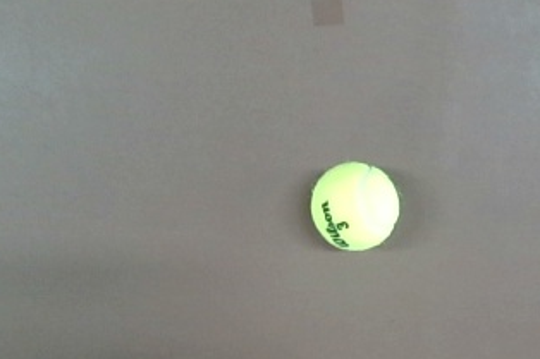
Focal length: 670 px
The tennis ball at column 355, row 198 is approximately 7 centimeters in width.
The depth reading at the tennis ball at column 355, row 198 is 51 centimeters.
